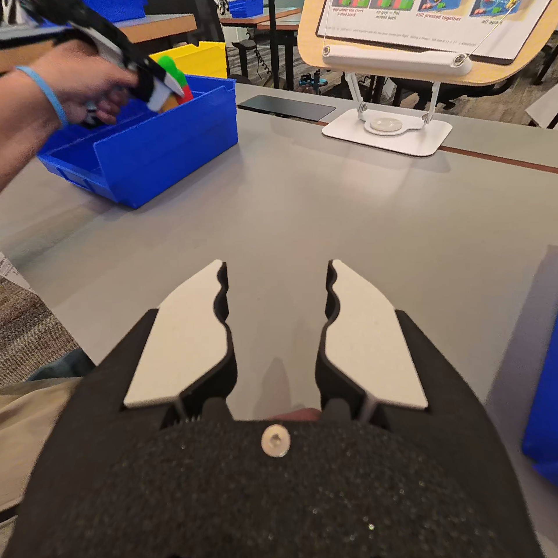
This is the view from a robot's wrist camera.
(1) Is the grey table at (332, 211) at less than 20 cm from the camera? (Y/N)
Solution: N
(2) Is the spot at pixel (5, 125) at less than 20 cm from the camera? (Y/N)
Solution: N
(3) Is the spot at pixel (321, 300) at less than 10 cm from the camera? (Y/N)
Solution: N
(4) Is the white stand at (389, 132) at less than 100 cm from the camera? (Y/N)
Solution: Y
